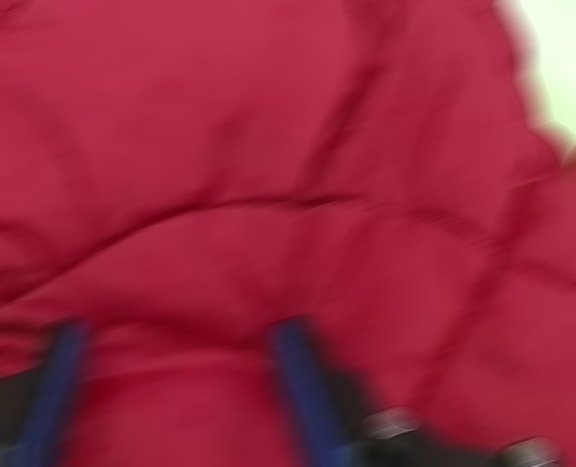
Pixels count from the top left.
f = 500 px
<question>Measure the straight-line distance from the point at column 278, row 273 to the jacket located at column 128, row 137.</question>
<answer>About 0.051 m.</answer>
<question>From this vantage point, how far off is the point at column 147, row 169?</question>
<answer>It's about 0.119 m away.</answer>
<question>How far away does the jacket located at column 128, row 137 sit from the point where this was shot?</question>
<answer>0.119 m from the camera.</answer>
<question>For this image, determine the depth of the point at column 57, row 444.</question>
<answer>Somewhere near 0.078 m.</answer>
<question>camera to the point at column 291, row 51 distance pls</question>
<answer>Maybe 0.140 m.</answer>
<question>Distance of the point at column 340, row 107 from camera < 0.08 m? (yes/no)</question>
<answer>no</answer>
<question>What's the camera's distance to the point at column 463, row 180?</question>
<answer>Depth: 0.127 m.</answer>
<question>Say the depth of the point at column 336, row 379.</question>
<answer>0.092 m or so.</answer>
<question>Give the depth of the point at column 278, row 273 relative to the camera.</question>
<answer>It's 0.122 m away.</answer>
